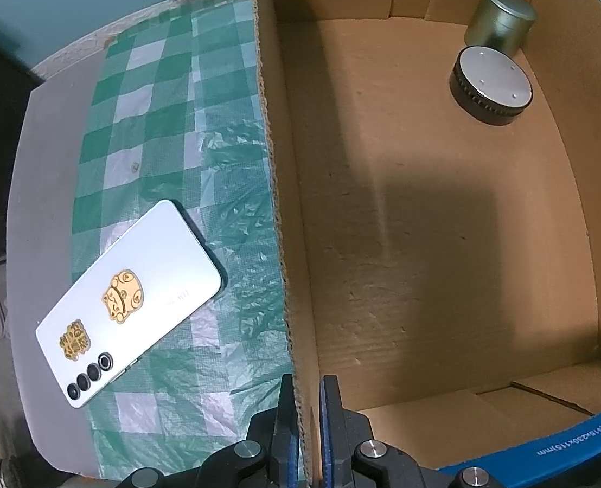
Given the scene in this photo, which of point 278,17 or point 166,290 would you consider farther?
point 278,17

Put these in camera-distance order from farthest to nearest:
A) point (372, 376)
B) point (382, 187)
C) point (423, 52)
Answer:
point (423, 52) → point (382, 187) → point (372, 376)

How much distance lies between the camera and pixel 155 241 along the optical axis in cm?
20.4

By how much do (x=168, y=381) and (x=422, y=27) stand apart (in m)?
0.336

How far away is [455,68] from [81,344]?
329 mm

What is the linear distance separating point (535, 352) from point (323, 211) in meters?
0.170

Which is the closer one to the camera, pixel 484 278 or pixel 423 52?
pixel 484 278

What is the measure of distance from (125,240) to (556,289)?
30.0 cm

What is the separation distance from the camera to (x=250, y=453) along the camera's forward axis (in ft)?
0.225

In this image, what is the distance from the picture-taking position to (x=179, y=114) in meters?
0.227

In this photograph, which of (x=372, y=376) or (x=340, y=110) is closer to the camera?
(x=372, y=376)

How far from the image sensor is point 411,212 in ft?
0.647

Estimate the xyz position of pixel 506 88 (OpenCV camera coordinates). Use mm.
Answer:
(139, -114, 179)

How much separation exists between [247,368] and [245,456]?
4.87 inches

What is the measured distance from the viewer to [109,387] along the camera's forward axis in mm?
190

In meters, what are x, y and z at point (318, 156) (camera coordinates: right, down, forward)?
(0.011, -0.056, 0.208)

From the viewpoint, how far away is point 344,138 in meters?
0.210

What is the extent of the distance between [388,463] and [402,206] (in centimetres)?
15.9

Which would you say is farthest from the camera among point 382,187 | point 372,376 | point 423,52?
point 423,52

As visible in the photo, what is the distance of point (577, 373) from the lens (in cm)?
14.9

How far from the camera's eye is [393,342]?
7.20 inches

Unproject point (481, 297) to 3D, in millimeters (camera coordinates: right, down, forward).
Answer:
(113, 30, 184)

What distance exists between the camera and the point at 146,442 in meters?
0.181
